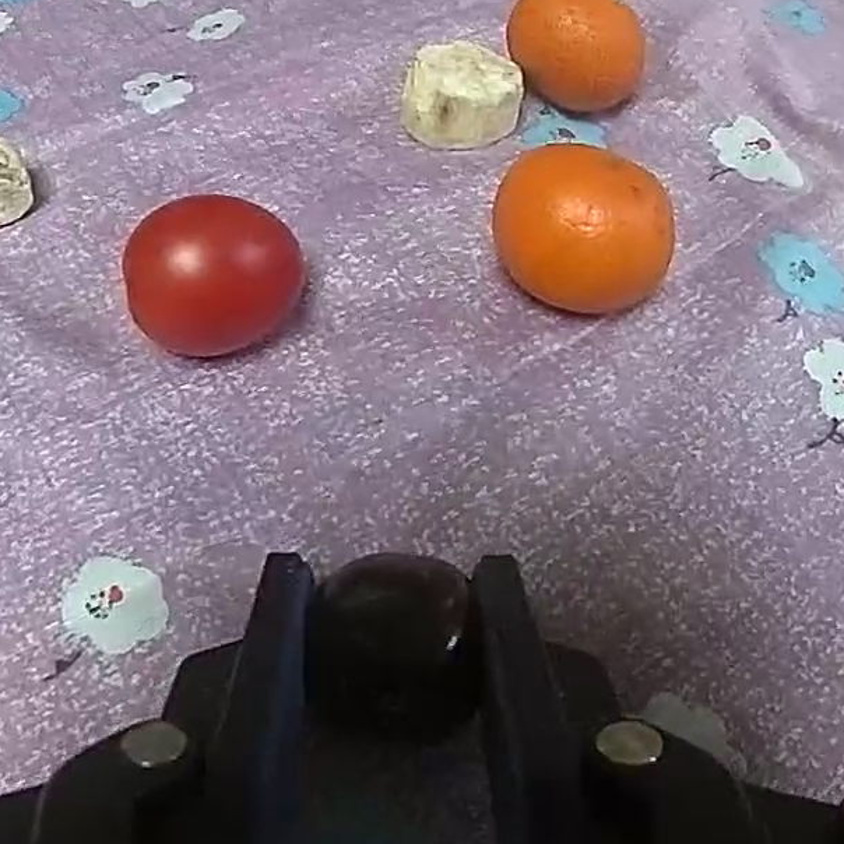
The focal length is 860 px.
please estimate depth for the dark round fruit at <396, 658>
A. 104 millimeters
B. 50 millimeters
A. 104 millimeters
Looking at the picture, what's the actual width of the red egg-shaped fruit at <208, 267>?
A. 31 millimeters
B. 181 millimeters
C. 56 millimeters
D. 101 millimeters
A. 31 millimeters
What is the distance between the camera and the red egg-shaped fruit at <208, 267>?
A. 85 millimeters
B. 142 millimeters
B. 142 millimeters
